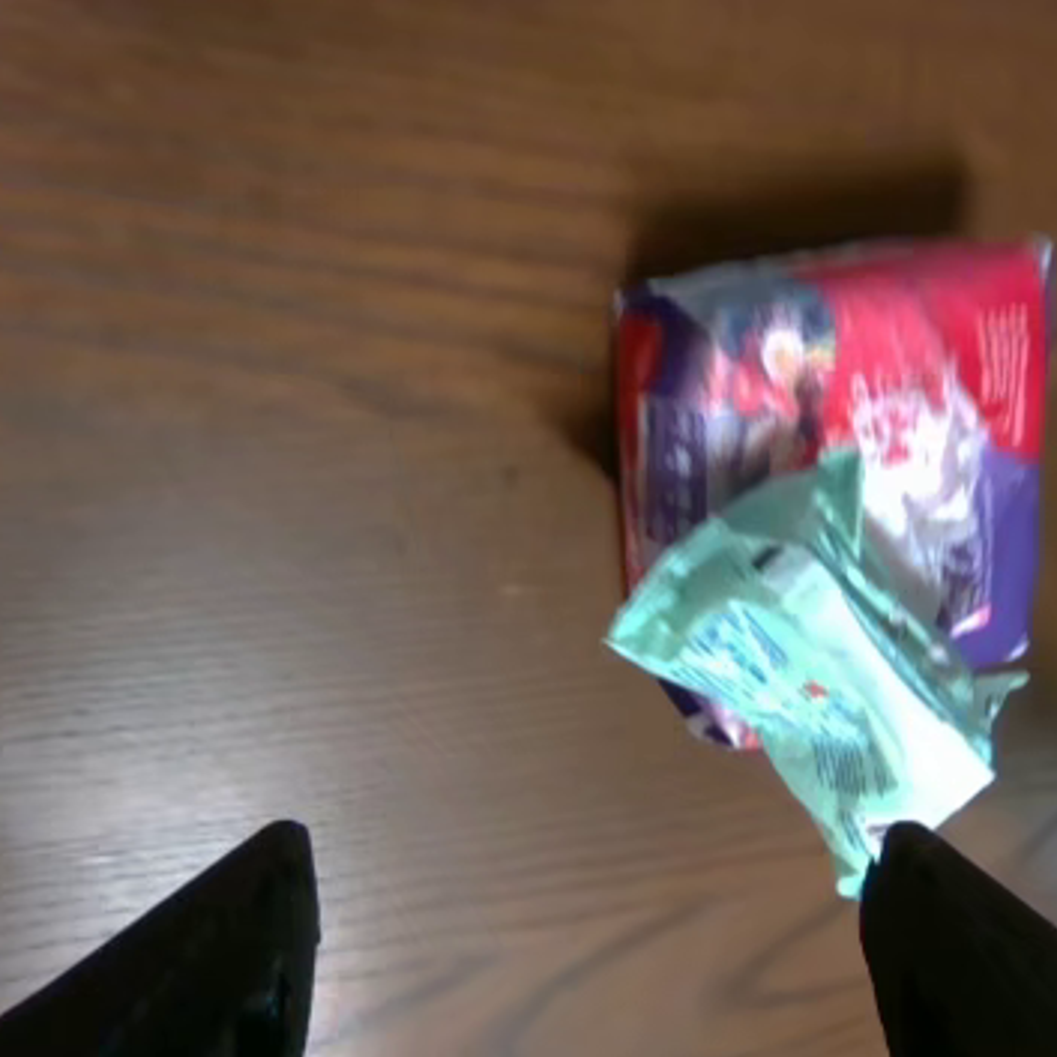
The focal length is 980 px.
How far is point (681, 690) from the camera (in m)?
0.275
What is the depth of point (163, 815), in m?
0.273
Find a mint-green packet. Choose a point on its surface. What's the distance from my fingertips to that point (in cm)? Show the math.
Where the fingertips would meet: at (575, 877), depth: about 9.5 cm
Mint-green packet: at (774, 618), depth: about 23.4 cm
Ahead = object depth - fingertip depth = 23.4 - 9.5 = 13.9 cm
Right of the fingertips: about 4.6 cm
Down from the fingertips: about -1.3 cm
Distance = sqrt(ahead^2 + right^2 + down^2) = sqrt(13.9^2 + 4.6^2 + (-1.3)^2) = 14.7 cm
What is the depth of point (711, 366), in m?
0.247
